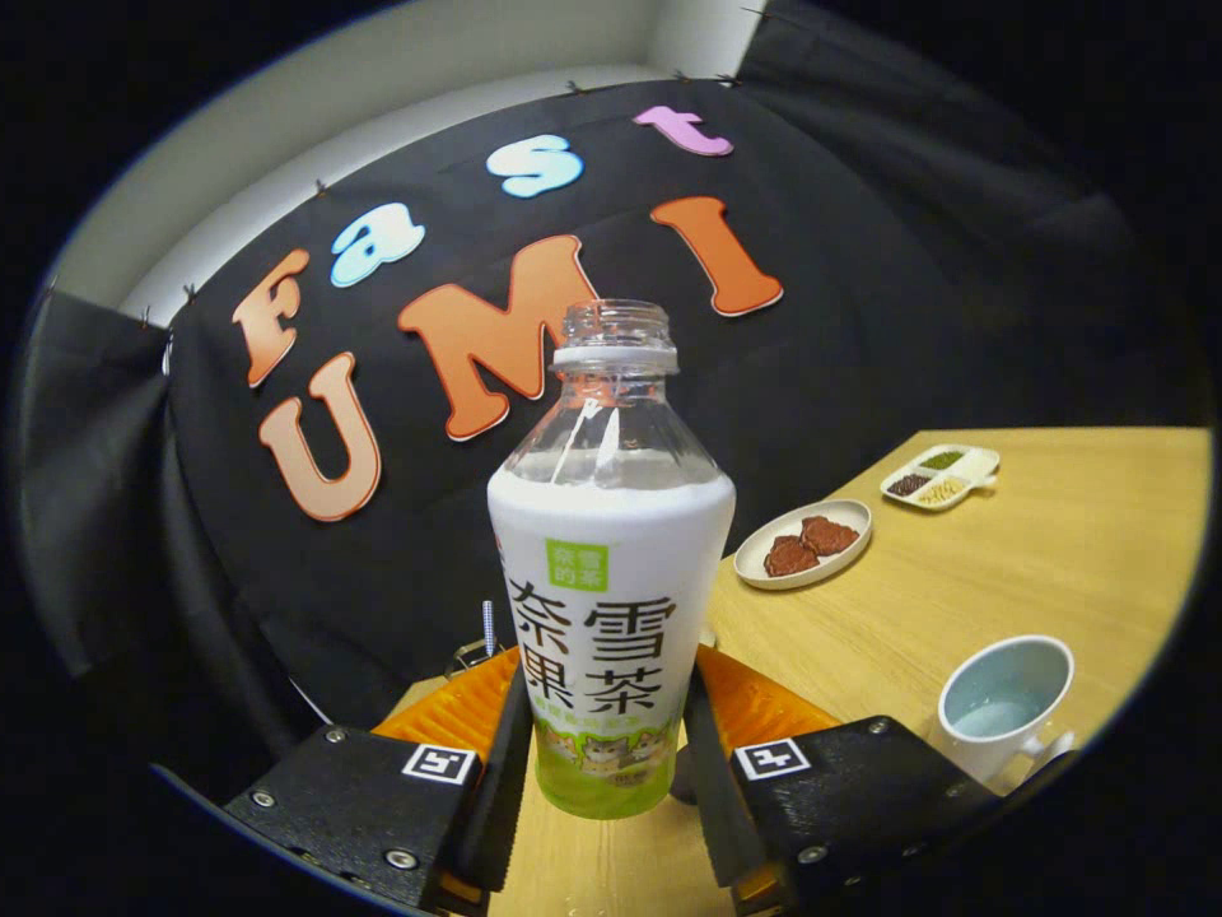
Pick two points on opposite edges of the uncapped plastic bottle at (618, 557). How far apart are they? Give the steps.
Physical size ≈ 5.0 cm
Edge pixels: (504, 579), (725, 538)
Apparent size = sqrt((725 - 504)^2 + (579 - 538)^2) = 225 px
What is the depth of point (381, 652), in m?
0.658
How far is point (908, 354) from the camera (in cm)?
65.2
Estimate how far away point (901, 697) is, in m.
0.201
